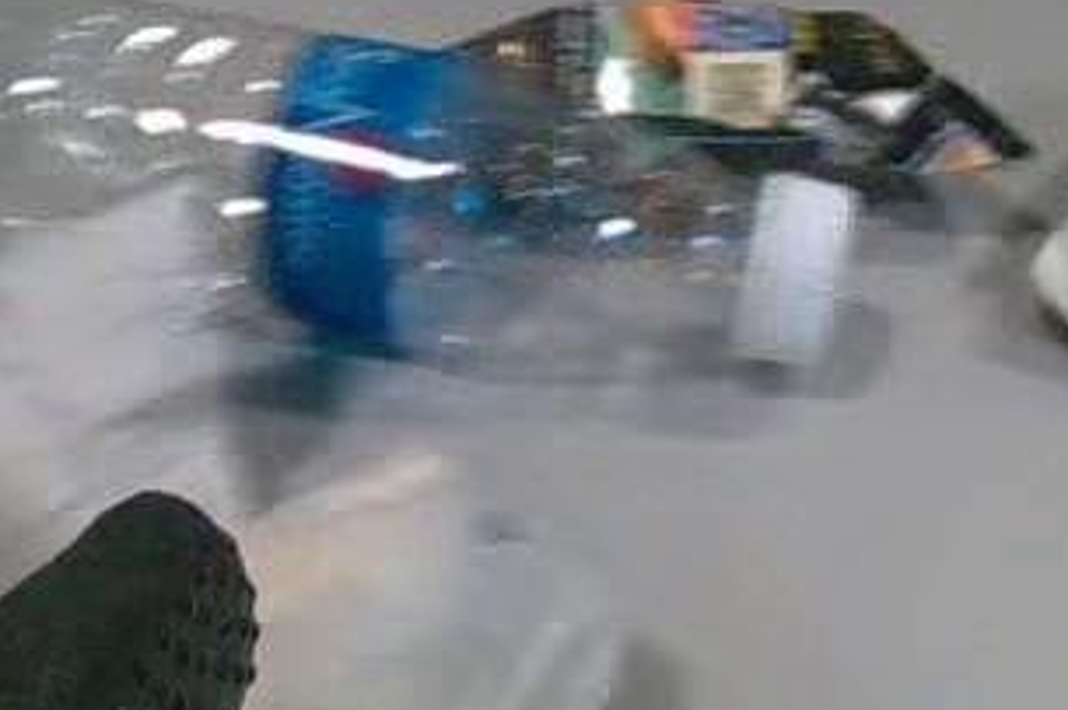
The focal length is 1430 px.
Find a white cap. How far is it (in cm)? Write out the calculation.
Pixel: (807, 218)
Opposite edges: (776, 360), (812, 178)
Size in the image = √((812 − 776)² + (360 − 178)²) = 186 px
Actual size ≈ 2.9 cm
Distance = focal length × actual size / size in the image = 1430 × 2.9 / 186 = 22.3 cm
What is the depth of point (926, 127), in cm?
25.8
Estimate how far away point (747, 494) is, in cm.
21.6
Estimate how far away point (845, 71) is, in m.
0.264
